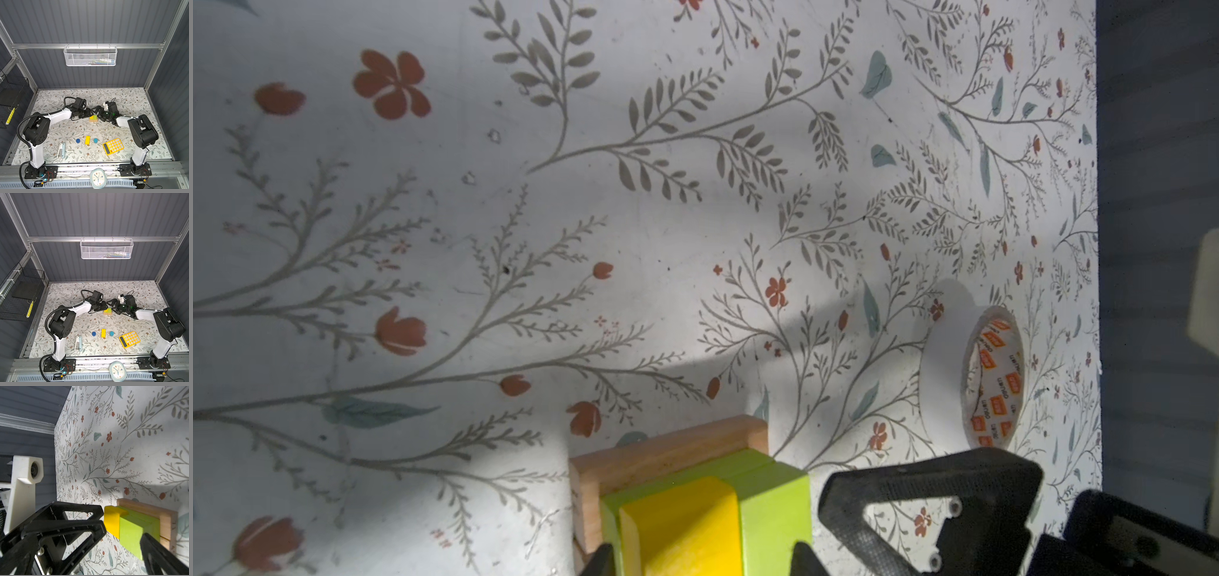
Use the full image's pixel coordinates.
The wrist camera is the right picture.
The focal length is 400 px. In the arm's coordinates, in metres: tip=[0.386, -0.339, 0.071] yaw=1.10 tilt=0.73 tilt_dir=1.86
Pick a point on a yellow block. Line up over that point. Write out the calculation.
Yellow block: at (687, 558)
Where the gripper would land: (676, 552)
Offset right in the picture: about 0.003 m
Offset up in the picture: about -0.002 m
Picture right, in the arm's axes = (cos(yaw), sin(yaw)) = (cos(1.10), sin(1.10)) = (0.454, 0.891)
Picture up, in the arm's axes = (-sin(yaw), cos(yaw)) = (-0.891, 0.454)
Move = offset right * picture right + offset up * picture up = 0.003 * (0.454, 0.891) + (-0.002) * (-0.891, 0.454) = (0.003, 0.002) m
Target = tip + move = (0.386, -0.339) + (0.003, 0.002) = (0.389, -0.337) m
Length of the move = sqrt(0.003^2 + 0.002^2) = 0.004 m
Lined up already (within 0.02 m)? 0.004 < 0.02, so yes
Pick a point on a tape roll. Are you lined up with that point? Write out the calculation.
Tape roll: at (986, 379)
Where the gripper would land: (676, 552)
Offset right in the picture: about 0.278 m
Offset up in the picture: about 0.026 m
Picture right, in the arm's axes = (cos(yaw), sin(yaw)) = (cos(1.10), sin(1.10)) = (0.454, 0.891)
Picture up, in the arm's axes = (-sin(yaw), cos(yaw)) = (-0.891, 0.454)
Move = offset right * picture right + offset up * picture up = 0.278 * (0.454, 0.891) + 0.026 * (-0.891, 0.454) = (0.103, 0.260) m
Target = tip + move = (0.386, -0.339) + (0.103, 0.260) = (0.489, -0.079) m
Length of the move = sqrt(0.103^2 + 0.260^2) = 0.280 m
Lined up (within 0.02 m)? 0.280 >= 0.02, so no
